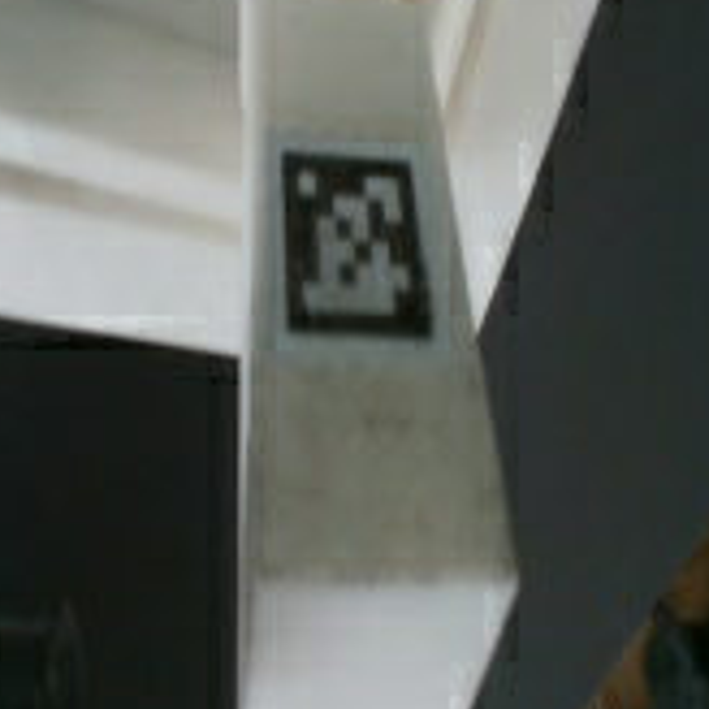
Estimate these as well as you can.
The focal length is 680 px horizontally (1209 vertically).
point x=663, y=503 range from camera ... 275 mm
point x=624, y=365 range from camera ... 233 mm
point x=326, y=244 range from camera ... 92 mm
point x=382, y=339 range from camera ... 88 mm
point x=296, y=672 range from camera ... 83 mm
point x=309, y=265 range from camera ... 90 mm
